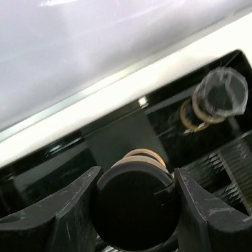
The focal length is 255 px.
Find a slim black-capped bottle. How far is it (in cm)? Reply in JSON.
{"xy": [135, 211], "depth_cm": 11.2}
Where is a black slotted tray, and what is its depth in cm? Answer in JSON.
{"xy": [249, 156], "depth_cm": 30.8}
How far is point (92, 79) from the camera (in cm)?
33.3
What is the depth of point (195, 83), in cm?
31.6
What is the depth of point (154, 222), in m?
0.11
